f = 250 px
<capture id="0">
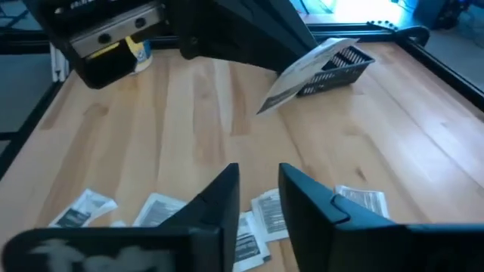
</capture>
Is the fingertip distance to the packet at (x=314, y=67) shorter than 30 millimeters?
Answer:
No
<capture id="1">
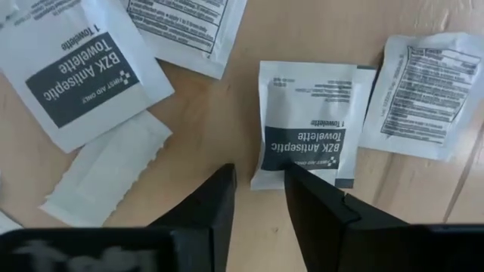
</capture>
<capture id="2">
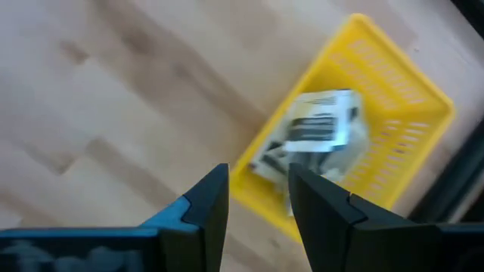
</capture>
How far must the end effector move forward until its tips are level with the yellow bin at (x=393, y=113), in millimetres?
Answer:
119 millimeters in the pointing direction.
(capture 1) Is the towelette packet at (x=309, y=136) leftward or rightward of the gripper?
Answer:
Looks like right.
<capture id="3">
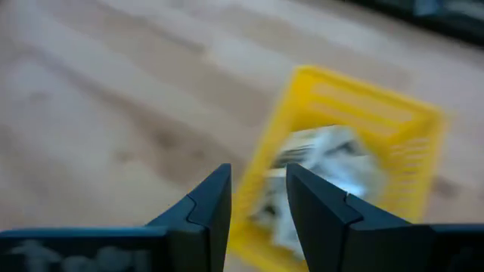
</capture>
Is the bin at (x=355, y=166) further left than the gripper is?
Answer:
No
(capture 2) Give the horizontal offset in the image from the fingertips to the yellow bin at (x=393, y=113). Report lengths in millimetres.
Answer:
It comes to 128 millimeters right.
